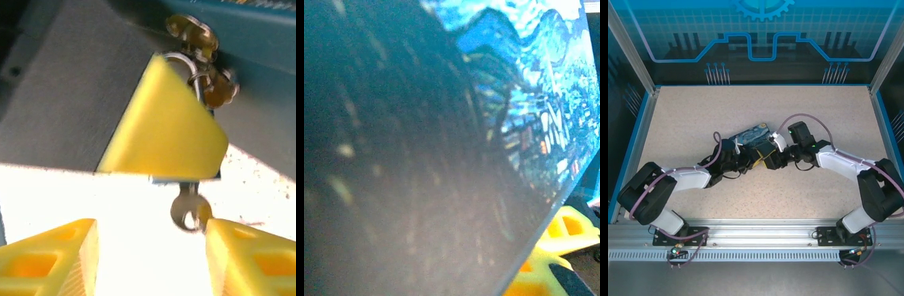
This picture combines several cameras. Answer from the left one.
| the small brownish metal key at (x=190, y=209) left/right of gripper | Right. |
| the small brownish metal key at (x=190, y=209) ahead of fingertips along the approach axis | 0.010 m. |
